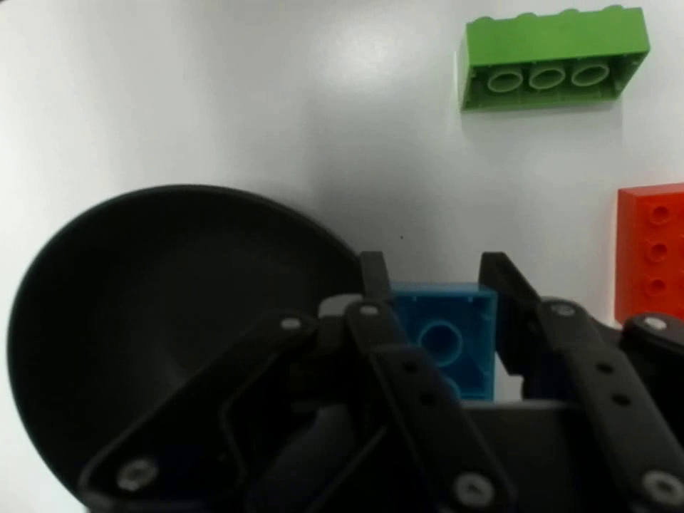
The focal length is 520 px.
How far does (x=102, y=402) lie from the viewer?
0.239 m

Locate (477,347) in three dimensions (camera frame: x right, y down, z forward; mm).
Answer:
(40, 27, 155)

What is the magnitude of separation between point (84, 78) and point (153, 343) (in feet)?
0.427

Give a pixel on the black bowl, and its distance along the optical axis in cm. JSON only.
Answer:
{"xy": [164, 284], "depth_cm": 24.9}

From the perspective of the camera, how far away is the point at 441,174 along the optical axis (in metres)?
0.239

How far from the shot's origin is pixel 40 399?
8.67 inches

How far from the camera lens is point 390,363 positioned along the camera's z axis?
0.320ft

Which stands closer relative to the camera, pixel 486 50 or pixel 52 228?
pixel 486 50

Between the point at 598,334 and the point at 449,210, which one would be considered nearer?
the point at 598,334

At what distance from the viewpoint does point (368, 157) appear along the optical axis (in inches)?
9.47

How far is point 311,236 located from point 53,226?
0.147 m

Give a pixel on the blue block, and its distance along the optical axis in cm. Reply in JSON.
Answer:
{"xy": [468, 343], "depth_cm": 15.5}

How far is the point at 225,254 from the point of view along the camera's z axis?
0.243 meters

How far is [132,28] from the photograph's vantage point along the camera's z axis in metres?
0.238

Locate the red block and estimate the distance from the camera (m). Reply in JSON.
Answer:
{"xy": [665, 256], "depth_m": 0.214}

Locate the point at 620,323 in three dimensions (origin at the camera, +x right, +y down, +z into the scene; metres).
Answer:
(0.126, 0.030, 0.239)

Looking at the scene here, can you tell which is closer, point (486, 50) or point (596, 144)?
point (486, 50)

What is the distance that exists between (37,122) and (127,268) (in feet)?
0.290

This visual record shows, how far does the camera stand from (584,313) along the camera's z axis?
12.2 cm

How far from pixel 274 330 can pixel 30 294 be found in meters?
0.146
